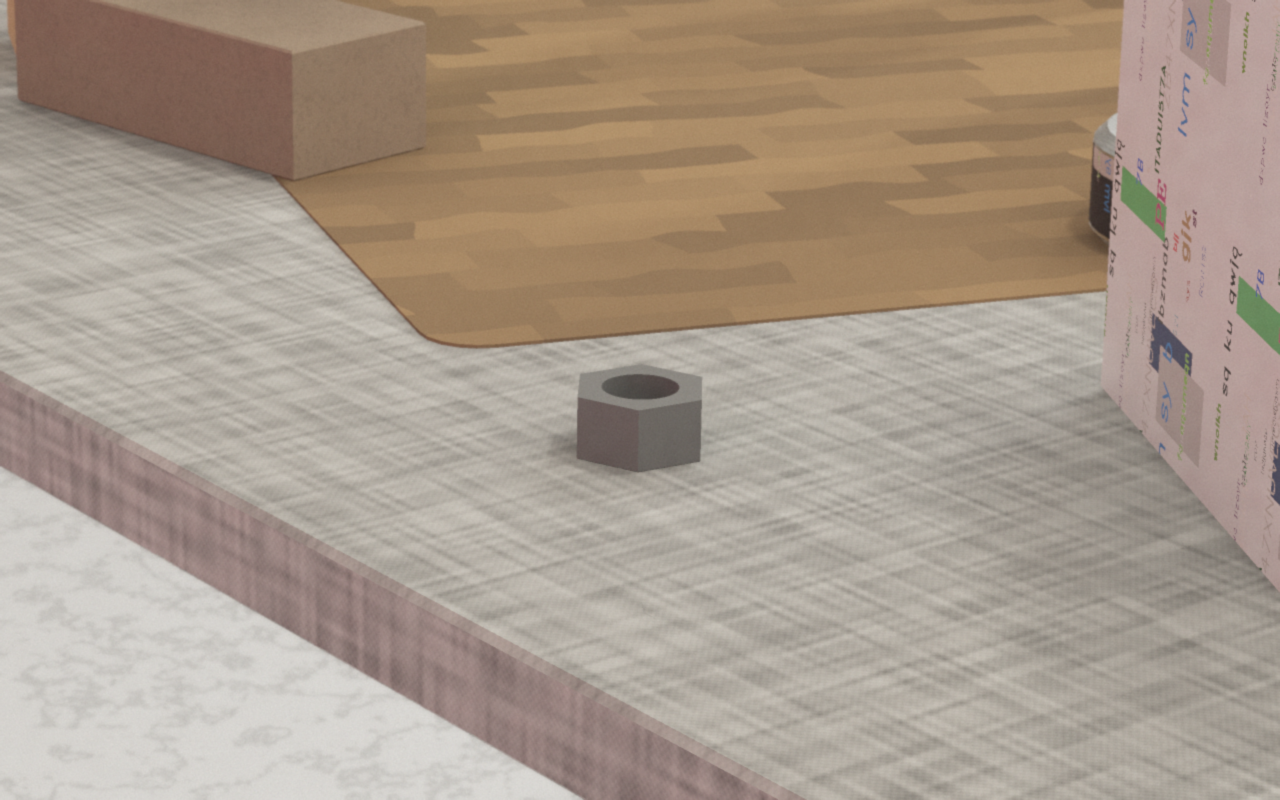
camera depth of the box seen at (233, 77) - 1228 mm
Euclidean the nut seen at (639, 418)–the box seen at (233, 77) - 309 mm
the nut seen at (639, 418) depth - 970 mm
